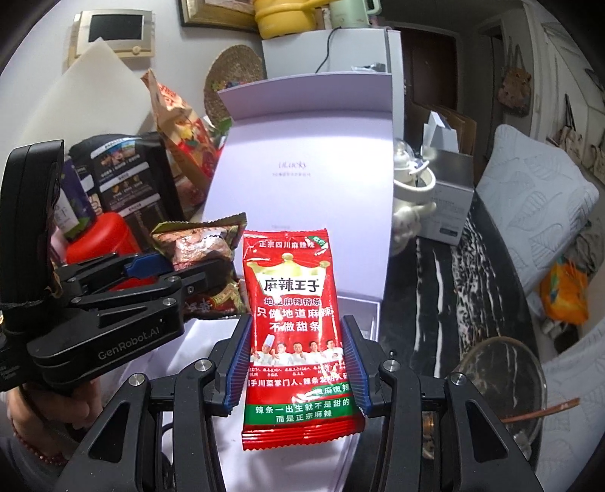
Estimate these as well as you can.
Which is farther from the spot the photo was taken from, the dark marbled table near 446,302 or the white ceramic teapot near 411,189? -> The dark marbled table is more distant.
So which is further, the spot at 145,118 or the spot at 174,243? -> The spot at 145,118 is farther.
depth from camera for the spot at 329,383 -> Around 94 millimetres.
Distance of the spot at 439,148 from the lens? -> 245 millimetres.
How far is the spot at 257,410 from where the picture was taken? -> 84 millimetres.
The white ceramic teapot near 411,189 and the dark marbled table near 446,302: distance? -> About 153 millimetres, straight-line.
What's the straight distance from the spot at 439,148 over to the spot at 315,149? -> About 172 millimetres, straight-line.
